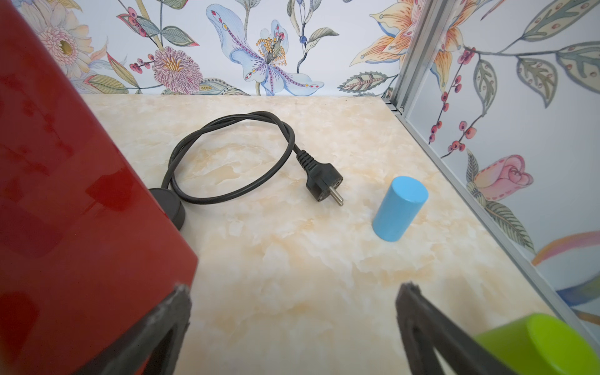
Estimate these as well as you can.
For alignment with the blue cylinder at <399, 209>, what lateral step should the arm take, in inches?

right 3.6 inches

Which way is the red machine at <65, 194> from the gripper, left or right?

left

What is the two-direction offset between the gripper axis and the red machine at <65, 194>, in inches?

left 3.4 inches / up 1.9 inches

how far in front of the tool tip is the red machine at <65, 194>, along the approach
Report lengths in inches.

approx. 0.2 inches

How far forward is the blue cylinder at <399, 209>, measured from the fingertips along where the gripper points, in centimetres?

approx. 9.1 centimetres

